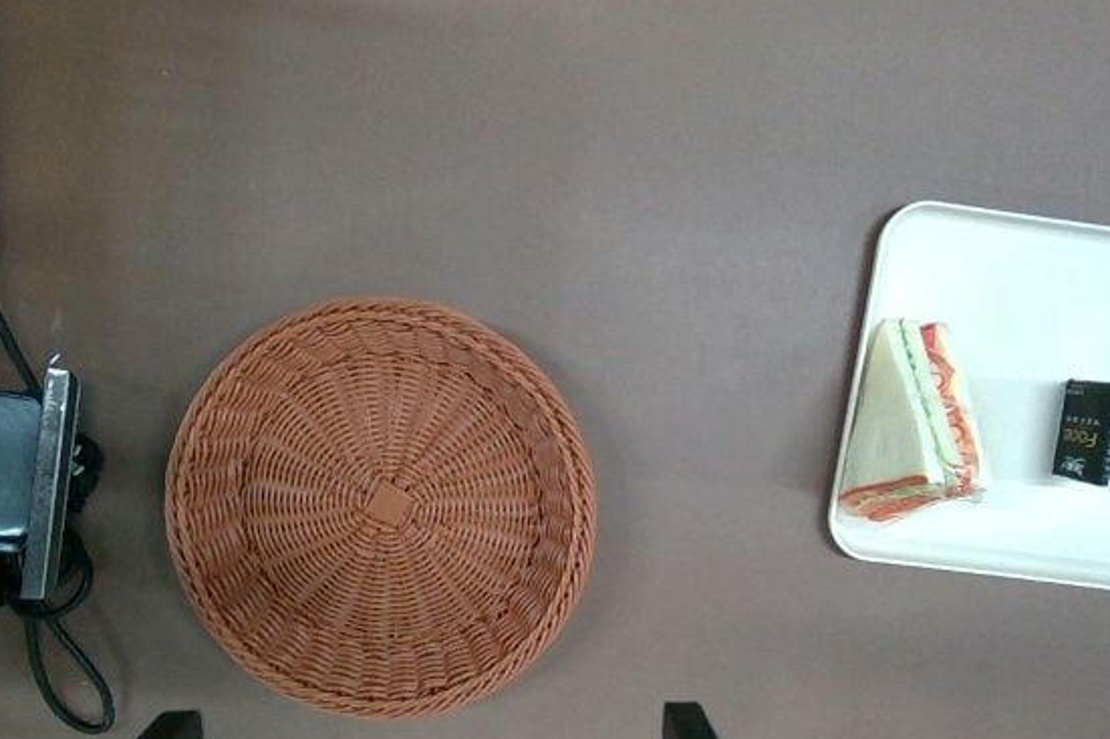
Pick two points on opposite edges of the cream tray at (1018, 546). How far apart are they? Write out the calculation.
Physical size ≈ 26.8 cm
Edges: (1000, 575), (1043, 217)
Size in the image = √((1043 - 1000)² + (575 - 217)²) = 361 px
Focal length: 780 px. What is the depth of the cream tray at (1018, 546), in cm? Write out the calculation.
Depth = focal length × physical size / size in the image = 780 × 26.8 / 361 = 57.9 cm
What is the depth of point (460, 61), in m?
0.540
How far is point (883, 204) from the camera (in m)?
0.560
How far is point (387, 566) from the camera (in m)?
0.577
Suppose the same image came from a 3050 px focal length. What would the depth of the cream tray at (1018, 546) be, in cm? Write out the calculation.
Depth = focal length × physical size / size in the image = 3050 × 26.8 / 361 = 226.4 cm
